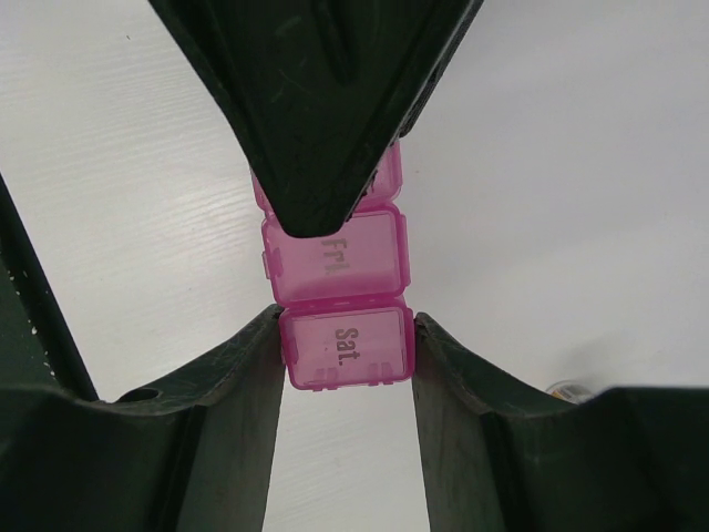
[INFO] real distance the spot at pixel (x=409, y=354) to the spot at pixel (x=521, y=364) (m): 0.25
[INFO] depth to the spot at pixel (x=321, y=254) (m): 0.12
[INFO] the spot at pixel (x=351, y=299) camera depth (m): 0.12
